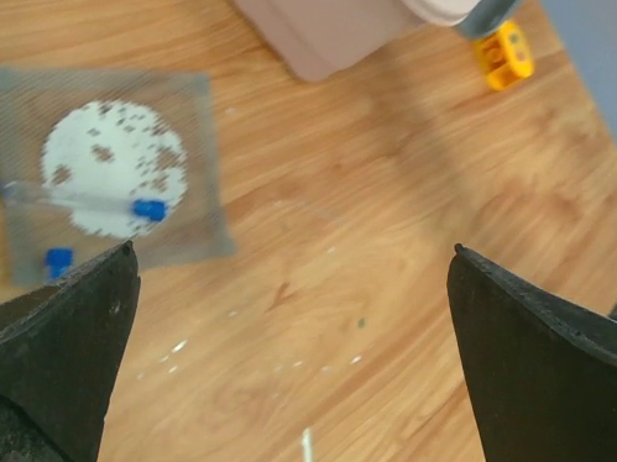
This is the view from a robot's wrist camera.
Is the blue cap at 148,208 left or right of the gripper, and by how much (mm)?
Left 85 mm
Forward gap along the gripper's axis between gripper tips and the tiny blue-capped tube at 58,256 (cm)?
About 6.2 cm
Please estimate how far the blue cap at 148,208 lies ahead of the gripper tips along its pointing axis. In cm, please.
About 10.6 cm
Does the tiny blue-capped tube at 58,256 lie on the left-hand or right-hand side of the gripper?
Left
